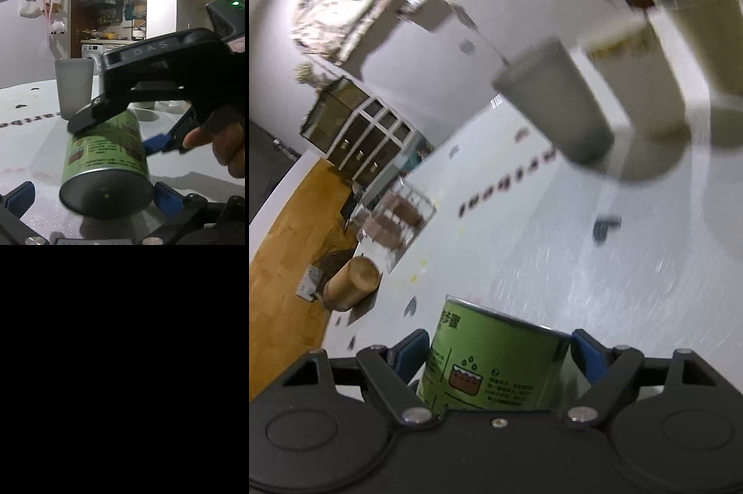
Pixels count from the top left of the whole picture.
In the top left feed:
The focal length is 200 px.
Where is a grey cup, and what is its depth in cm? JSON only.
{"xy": [74, 88], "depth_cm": 35.3}
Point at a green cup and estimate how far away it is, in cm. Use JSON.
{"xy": [108, 154], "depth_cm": 12.2}
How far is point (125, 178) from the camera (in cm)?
11.4
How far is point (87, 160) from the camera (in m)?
0.12
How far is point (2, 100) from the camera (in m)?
0.50
